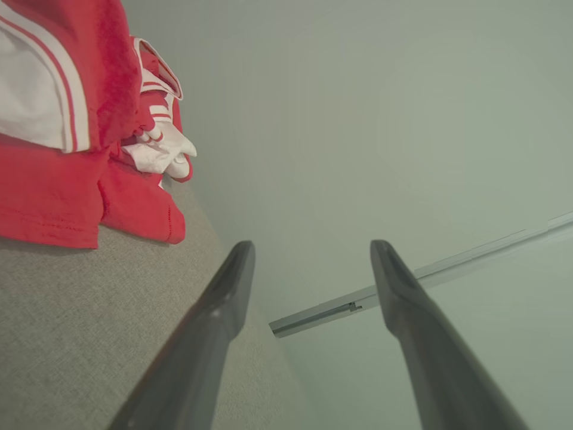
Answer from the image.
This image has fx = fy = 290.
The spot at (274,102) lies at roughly 647 millimeters from the camera.
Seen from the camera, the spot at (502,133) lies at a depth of 610 millimeters.
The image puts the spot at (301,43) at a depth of 607 millimeters.
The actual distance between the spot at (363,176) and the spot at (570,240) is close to 579 millimeters.
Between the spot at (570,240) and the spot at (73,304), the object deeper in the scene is the spot at (570,240).
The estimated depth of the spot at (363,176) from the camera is 674 millimeters.
